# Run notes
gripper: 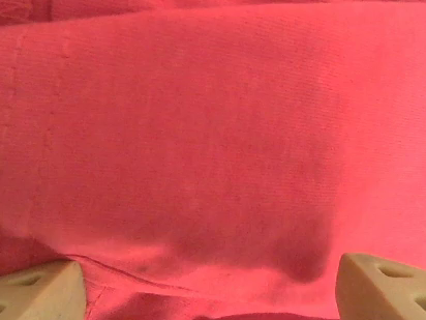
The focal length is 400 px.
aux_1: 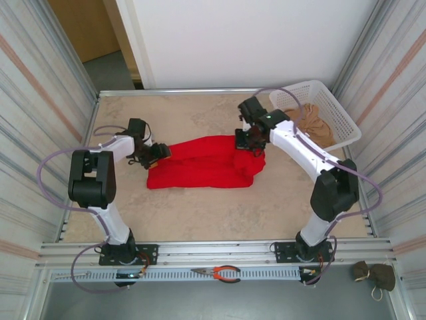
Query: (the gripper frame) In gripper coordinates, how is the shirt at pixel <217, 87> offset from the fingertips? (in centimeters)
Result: right 0.2 cm / up 4.3 cm / forward 0.8 cm
